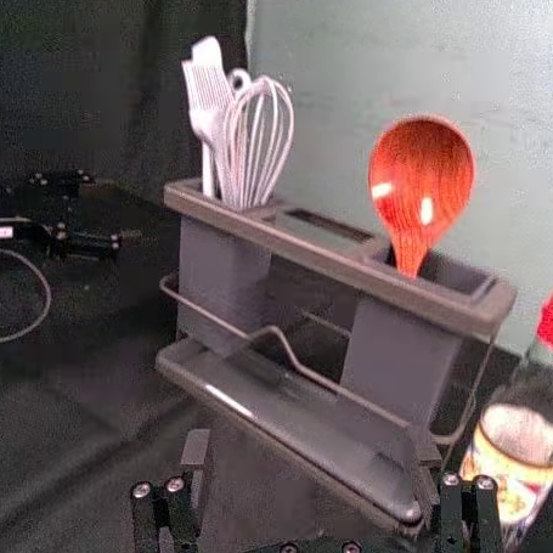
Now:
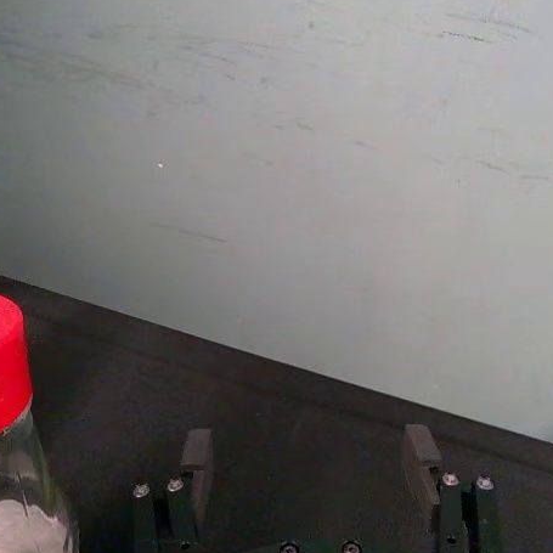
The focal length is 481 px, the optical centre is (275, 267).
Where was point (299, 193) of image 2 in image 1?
out of view
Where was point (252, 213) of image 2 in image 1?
[511, 255]
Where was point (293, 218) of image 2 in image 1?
[552, 263]
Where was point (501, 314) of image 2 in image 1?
out of view
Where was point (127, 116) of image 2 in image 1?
hidden
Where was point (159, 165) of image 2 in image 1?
hidden
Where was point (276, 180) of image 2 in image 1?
[541, 229]
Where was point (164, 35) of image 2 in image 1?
[458, 106]
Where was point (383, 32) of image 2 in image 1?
out of view
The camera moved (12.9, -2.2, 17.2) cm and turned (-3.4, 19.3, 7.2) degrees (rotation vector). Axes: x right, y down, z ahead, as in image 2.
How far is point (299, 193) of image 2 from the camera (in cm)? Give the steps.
In image 1: out of view, so can't triangulate
Depth: about 63.4 cm
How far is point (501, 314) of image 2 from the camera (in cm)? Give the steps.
In image 1: out of view, so can't triangulate
Depth: about 62.9 cm
